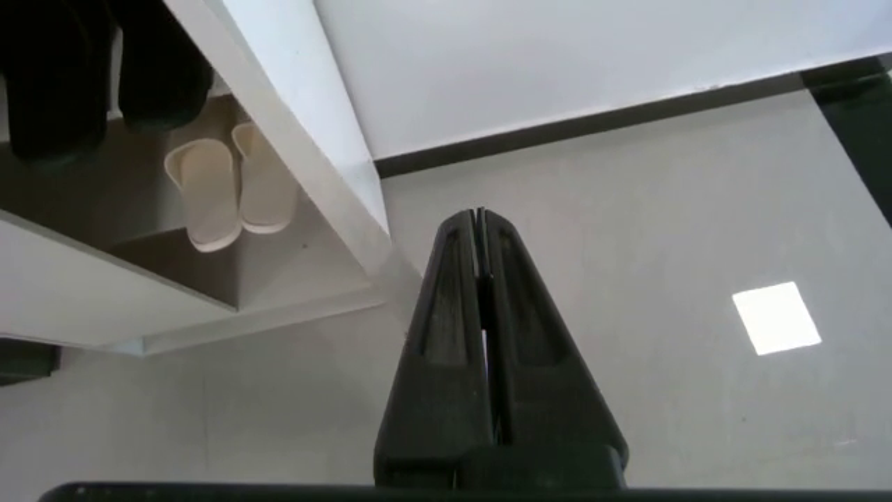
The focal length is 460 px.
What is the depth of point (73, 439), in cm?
90.4
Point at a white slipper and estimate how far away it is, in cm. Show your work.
Position in the image: (200, 166)
Opposite edges: (184, 202), (235, 184)
Size in pixels = sqrt((235 - 184)**2 + (202 - 184)**2) = 54 px
Physical size ~ 7.4 cm
Depth = focal length * physical size / size in pixels = 460 * 7.4 / 54 = 63.0 cm
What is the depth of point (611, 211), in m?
0.962
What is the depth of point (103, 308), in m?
0.674
